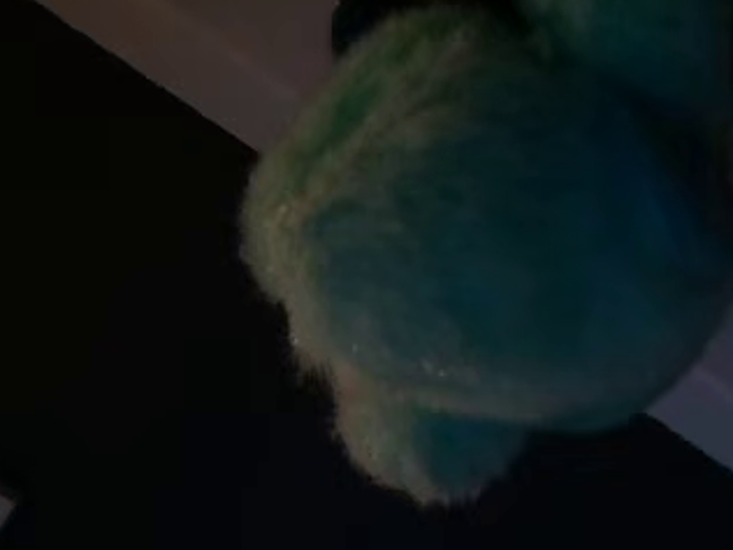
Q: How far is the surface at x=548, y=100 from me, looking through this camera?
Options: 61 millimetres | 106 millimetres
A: 61 millimetres
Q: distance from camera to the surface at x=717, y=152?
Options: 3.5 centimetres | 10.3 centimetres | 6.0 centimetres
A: 6.0 centimetres
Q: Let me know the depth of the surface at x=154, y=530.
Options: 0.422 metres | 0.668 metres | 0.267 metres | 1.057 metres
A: 0.267 metres
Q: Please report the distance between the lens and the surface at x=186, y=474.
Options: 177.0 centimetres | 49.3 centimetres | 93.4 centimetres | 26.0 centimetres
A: 26.0 centimetres
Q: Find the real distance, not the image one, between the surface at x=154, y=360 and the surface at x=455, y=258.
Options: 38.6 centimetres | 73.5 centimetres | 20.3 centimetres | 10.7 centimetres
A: 20.3 centimetres
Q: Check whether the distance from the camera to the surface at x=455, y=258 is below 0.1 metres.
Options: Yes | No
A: Yes
